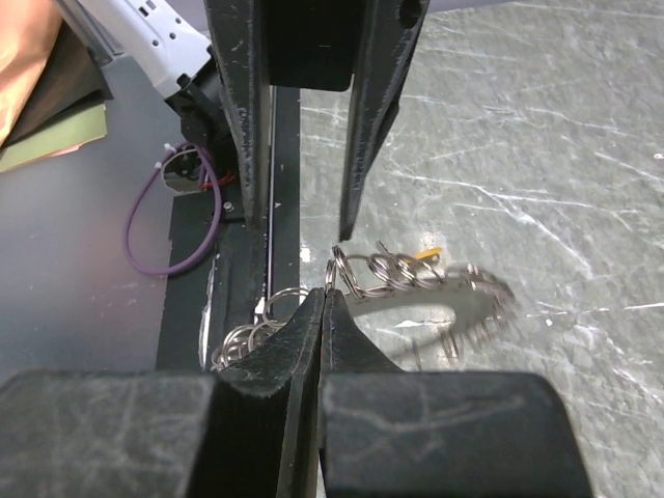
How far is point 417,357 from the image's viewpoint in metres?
0.407

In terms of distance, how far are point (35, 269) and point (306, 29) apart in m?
0.519

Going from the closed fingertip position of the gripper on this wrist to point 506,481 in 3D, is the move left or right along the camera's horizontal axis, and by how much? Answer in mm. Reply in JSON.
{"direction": "right", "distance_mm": 17}

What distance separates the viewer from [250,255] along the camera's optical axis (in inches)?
18.99

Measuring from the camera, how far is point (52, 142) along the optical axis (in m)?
0.609

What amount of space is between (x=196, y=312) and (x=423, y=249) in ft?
0.866

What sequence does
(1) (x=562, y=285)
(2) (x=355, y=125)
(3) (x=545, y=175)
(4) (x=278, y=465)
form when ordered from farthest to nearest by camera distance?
(3) (x=545, y=175) > (1) (x=562, y=285) > (2) (x=355, y=125) > (4) (x=278, y=465)

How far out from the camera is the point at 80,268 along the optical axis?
1.646 feet

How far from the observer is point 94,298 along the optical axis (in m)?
0.479

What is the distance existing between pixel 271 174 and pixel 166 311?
0.214m

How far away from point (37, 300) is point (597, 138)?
0.713 m

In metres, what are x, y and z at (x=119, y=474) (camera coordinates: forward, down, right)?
(0.029, 0.017, -0.016)

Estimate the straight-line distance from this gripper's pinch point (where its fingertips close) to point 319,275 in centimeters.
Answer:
31.3

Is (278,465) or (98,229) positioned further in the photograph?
(98,229)

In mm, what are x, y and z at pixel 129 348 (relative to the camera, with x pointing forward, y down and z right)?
(445, 111, -232)

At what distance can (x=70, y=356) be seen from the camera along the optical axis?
449mm

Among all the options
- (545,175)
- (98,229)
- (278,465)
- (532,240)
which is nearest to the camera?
(278,465)

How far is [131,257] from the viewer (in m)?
0.495

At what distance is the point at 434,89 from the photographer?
570 millimetres

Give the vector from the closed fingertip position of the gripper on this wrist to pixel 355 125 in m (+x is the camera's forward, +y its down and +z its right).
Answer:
(-0.005, -0.061, 0.011)

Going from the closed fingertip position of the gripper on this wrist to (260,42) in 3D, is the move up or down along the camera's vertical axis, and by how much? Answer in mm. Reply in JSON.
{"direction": "up", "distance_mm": 87}

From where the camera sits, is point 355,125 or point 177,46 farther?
point 177,46

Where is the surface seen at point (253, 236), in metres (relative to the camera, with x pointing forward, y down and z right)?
(0.494, -0.013, -0.104)

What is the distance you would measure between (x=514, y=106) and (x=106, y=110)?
1.979ft

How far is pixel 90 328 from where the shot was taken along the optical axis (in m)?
0.462

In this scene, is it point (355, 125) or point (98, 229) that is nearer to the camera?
point (355, 125)

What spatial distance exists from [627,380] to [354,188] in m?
0.373
